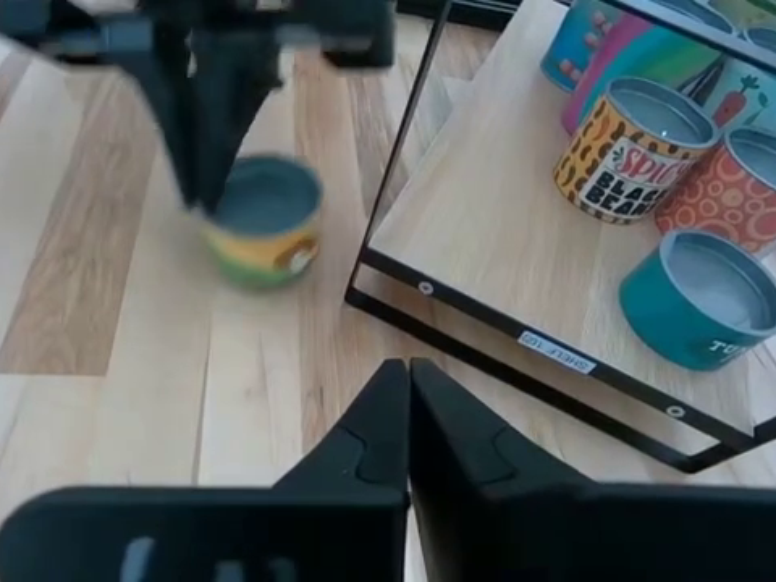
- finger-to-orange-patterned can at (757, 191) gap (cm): 27.0
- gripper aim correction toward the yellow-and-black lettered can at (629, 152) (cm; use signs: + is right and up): [14.1, 2.9]
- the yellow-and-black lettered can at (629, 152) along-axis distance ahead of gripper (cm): 19.9
